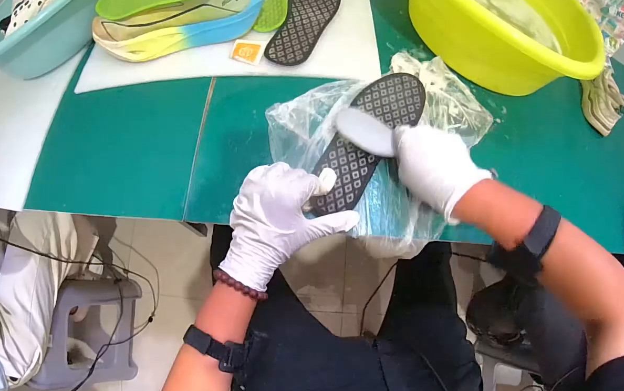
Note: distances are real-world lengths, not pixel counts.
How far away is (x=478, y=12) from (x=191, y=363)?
522 mm

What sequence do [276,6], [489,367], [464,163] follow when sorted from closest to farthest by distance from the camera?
[464,163], [276,6], [489,367]

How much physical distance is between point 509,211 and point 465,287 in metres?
0.966

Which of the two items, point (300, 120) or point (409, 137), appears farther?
point (300, 120)

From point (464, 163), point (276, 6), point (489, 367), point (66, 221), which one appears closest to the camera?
point (464, 163)

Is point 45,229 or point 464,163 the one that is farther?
point 45,229

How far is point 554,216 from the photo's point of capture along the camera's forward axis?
0.827ft

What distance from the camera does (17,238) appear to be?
1.558ft

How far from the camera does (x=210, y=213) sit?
0.382m

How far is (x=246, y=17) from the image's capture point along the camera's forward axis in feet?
1.388

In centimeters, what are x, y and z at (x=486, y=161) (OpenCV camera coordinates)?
(26.0, -5.5, 42.8)

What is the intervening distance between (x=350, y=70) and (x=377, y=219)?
0.732ft

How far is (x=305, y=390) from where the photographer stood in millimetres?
406

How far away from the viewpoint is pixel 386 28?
492 mm

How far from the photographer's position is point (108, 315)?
3.019 feet

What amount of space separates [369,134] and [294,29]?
22.3cm

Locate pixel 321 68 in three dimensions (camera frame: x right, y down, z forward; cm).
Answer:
(1.5, -18.6, 44.8)

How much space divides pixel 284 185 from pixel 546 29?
604mm

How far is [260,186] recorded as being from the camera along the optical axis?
1.140ft

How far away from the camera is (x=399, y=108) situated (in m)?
0.438

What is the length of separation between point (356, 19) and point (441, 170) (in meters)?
0.332

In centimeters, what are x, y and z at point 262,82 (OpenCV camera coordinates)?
(-7.0, -16.4, 44.4)

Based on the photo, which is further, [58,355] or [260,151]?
[58,355]
